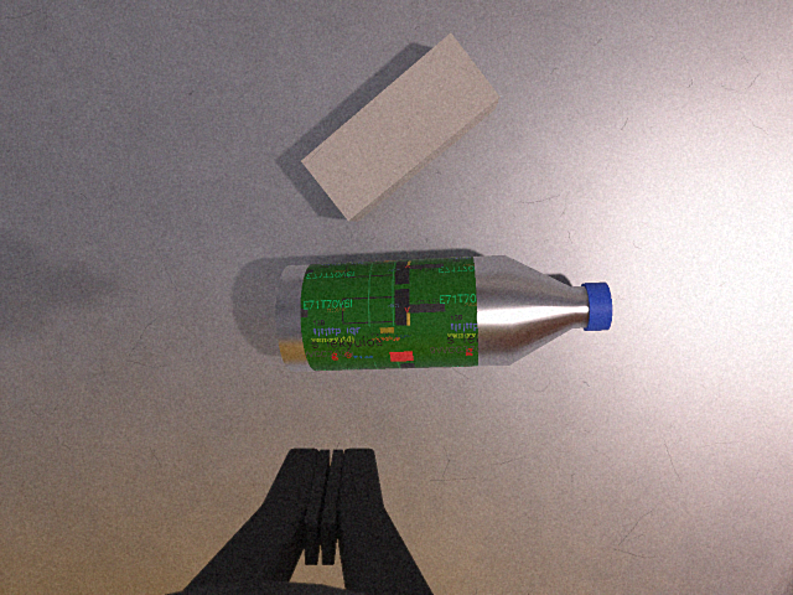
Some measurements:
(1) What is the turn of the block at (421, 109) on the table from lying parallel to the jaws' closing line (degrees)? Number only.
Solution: 39
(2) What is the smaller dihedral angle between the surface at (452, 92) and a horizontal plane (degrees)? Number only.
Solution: 0
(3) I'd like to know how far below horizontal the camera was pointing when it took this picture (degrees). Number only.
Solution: 81
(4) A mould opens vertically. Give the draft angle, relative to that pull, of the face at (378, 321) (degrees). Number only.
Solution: 88
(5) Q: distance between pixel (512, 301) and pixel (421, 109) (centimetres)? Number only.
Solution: 12.9
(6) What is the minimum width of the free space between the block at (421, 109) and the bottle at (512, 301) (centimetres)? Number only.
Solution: 2.6
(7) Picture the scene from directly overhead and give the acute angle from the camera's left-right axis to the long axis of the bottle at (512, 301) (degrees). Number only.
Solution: 3
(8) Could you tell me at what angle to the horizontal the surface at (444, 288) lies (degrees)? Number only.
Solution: 33
